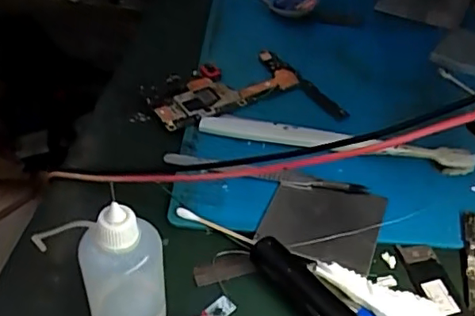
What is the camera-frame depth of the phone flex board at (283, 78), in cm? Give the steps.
Edge pixels: (156, 115), (336, 103)
True span across the line of sight ≈ 13.7 cm
Apparent span = √((336 − 156)² + (115 − 103)²) = 180 px
Focal length ≈ 560 px
Depth = focal length × true span / apparent span = 560 × 13.7 / 180 = 42.6 cm
